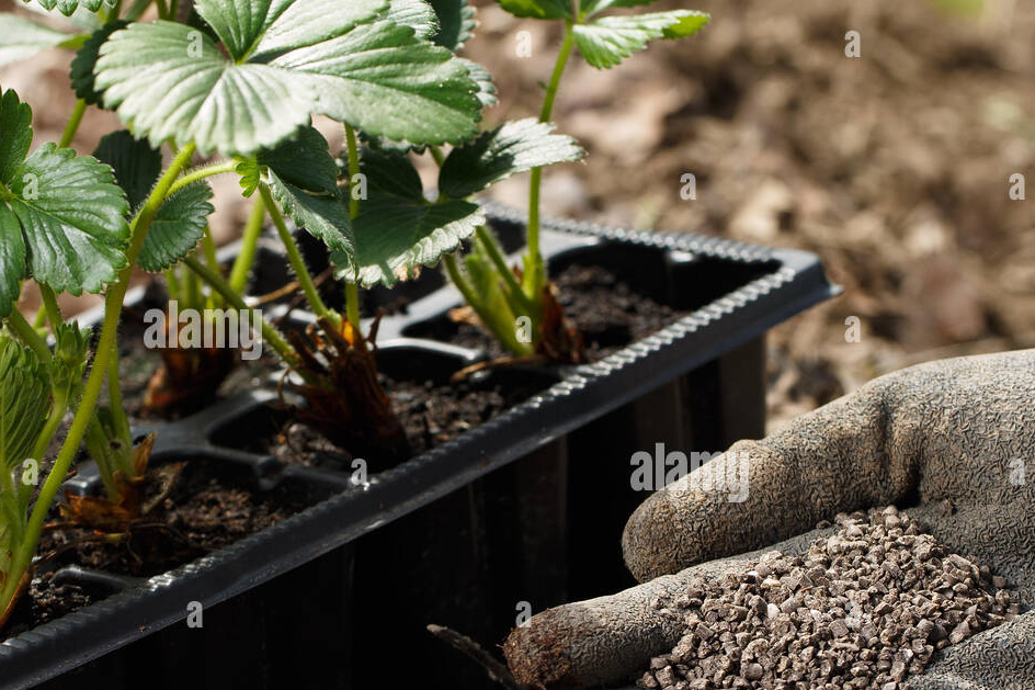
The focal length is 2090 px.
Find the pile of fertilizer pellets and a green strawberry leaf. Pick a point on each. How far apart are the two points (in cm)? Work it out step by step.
Pile of fertilizer pellets: at (822, 632), depth ~ 48.0 cm
Green strawberry leaf: at (71, 219), depth ~ 44.2 cm
Difference in the image plane ~ 18.5 cm
Depth difference = 48.0 - 44.2 = 3.8 cm
Straight-line distance = sqrt(difference in the image plane**2 + depth difference**2) = sqrt(18.5**2 + 3.8**2) = 18.9 cm
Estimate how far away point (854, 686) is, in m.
0.468
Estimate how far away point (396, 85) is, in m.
0.443
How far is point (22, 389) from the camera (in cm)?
46.6
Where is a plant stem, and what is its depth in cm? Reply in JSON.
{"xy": [99, 365], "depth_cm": 47.4}
